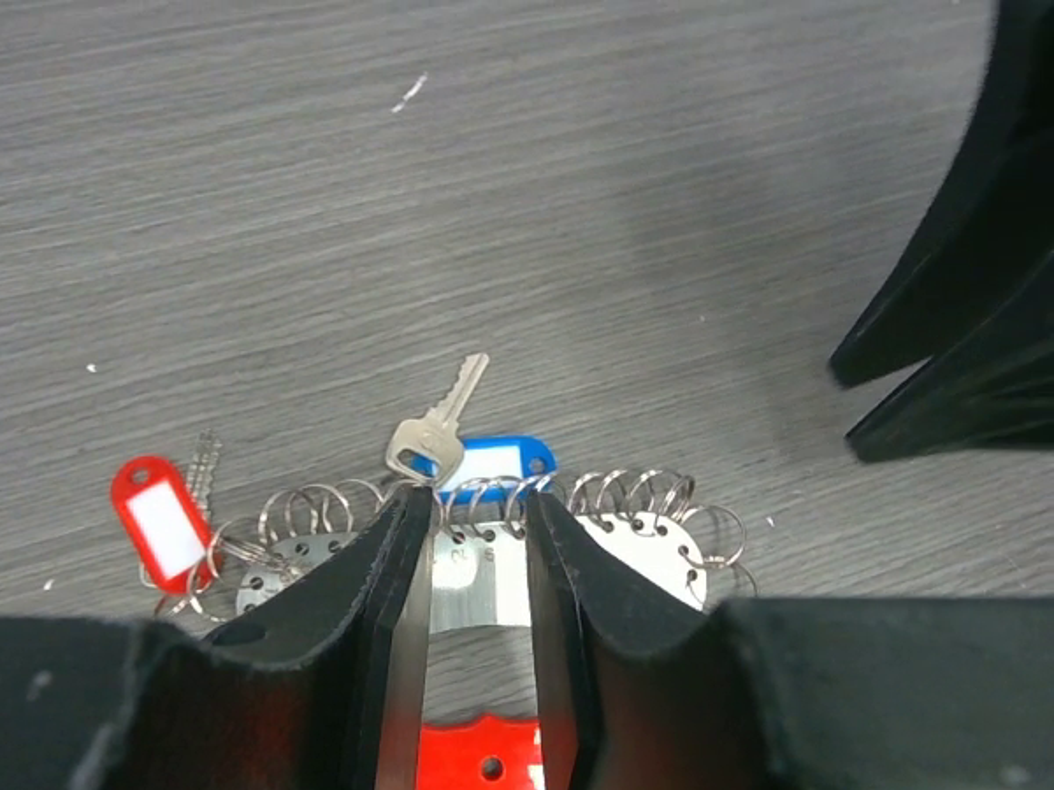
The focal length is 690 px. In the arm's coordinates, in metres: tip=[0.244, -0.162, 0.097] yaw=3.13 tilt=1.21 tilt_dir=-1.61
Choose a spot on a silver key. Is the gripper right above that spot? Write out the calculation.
Silver key: pixel (427, 438)
Going straight down, the gripper lands at: (461, 561)
Gap right in the picture ~ -0.011 m
Gap up in the picture ~ 0.041 m
Picture right, in the arm's axes = (cos(yaw), sin(yaw)) = (cos(3.13), sin(3.13)) = (-1.000, 0.012)
Picture up, in the arm's axes = (-sin(yaw), cos(yaw)) = (-0.012, -1.000)
Move = gap right * picture right + gap up * picture up = -0.011 * (-1.000, 0.012) + 0.041 * (-0.012, -1.000) = (0.011, -0.041) m
Goal = tip + move = (0.244, -0.162) + (0.011, -0.041) = (0.255, -0.203) m
Distance to move = sqrt(0.011**2 + (-0.041)**2) = 0.042 m
Lined up (within 0.02 m)? 0.042 >= 0.02, so no
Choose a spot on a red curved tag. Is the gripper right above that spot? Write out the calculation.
Red curved tag: pixel (478, 768)
Going straight down, the gripper lands at: (461, 561)
Gap right in the picture ~ 0.006 m
Gap up in the picture ~ -0.062 m
Picture right, in the arm's axes = (cos(yaw), sin(yaw)) = (cos(3.13), sin(3.13)) = (-1.000, 0.012)
Picture up, in the arm's axes = (-sin(yaw), cos(yaw)) = (-0.012, -1.000)
Move = gap right * picture right + gap up * picture up = 0.006 * (-1.000, 0.012) + (-0.062) * (-0.012, -1.000) = (-0.005, 0.062) m
Goal = tip + move = (0.244, -0.162) + (-0.005, 0.062) = (0.239, -0.100) m
Distance to move = sqrt((-0.005)**2 + 0.062**2) = 0.062 m
Lined up (within 0.02 m)? 0.062 >= 0.02, so no
